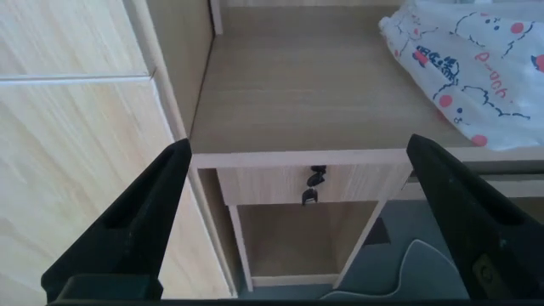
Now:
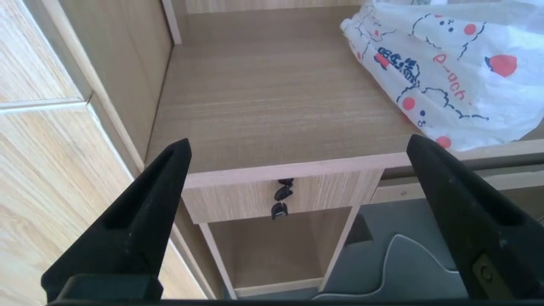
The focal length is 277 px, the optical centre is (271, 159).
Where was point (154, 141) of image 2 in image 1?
[197, 122]
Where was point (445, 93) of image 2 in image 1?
[485, 92]
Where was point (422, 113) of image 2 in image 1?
[459, 110]
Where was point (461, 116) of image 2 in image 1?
[500, 114]
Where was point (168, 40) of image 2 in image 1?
[210, 30]
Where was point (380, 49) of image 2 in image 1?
[418, 48]
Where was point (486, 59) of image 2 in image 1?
[532, 57]
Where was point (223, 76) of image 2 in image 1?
[262, 66]
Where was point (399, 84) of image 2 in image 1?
[437, 82]
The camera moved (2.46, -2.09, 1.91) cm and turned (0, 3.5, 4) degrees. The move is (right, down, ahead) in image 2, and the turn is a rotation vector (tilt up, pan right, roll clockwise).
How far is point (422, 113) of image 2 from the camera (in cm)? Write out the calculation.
Same point in image 1: (459, 110)
Lens distortion: small
Without the rotation = (459, 110) rotated by (0, -3.5, -4) degrees = (432, 100)
Shift in y = 100 - 113 = -13 px
Pixels from centre = 100 - 159 = -59 px
Depth = (focal length × move down - pixels from centre × move ahead) / shift = (277 × (-2.09) - (-59) × 1.91) / (-13) = (-578.93 - (-112.69)) / (-13) = -466.24 / (-13) = 35.9 cm
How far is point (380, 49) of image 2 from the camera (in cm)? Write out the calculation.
Same point in image 1: (418, 48)
Lens distortion: small
Without the rotation = (418, 48) rotated by (0, -3.5, -4) degrees = (389, 42)
Shift in x = 389 - 380 = 9 px, too small to triangulate
Estimated depth ≈ 40.5 cm
